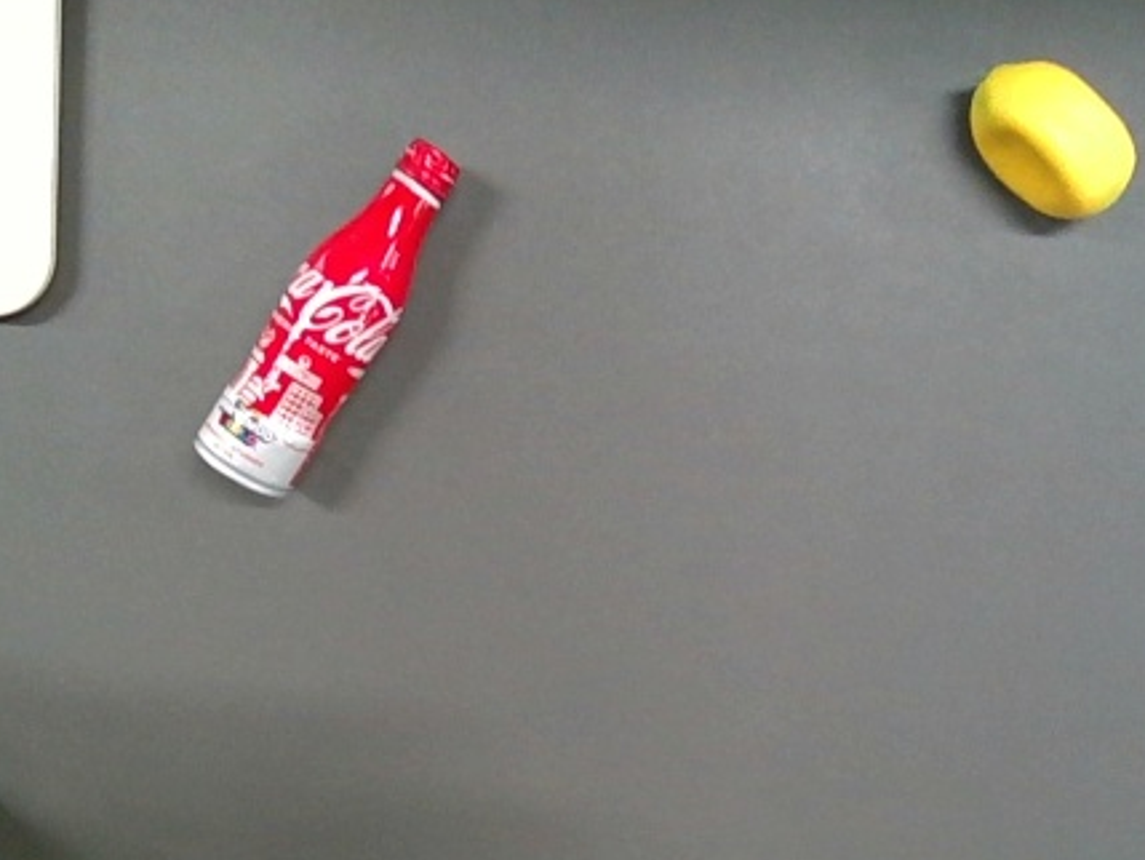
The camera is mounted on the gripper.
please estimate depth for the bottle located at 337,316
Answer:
19.5 in
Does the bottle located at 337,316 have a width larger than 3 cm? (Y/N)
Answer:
Y
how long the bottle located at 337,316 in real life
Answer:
7.5 in
